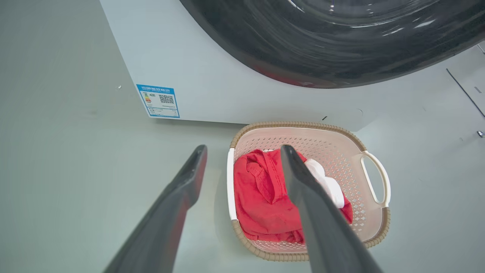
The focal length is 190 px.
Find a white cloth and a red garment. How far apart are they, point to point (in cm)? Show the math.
White cloth: at (329, 184), depth ≈ 36.5 cm
Red garment: at (268, 214), depth ≈ 35.0 cm
Difference in the image plane ≈ 13.4 cm
Depth difference = 36.5 - 35.0 = 1.5 cm
Straight-line distance = √(difference in the image plane² + depth difference²) = √(13.4² + 1.5²) = 13.5 cm
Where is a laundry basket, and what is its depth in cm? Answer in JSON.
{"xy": [327, 144], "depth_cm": 42.1}
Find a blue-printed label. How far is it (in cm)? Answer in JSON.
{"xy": [157, 96], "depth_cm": 38.0}
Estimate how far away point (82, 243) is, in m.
0.320
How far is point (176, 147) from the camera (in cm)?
45.9
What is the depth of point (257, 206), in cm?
36.2
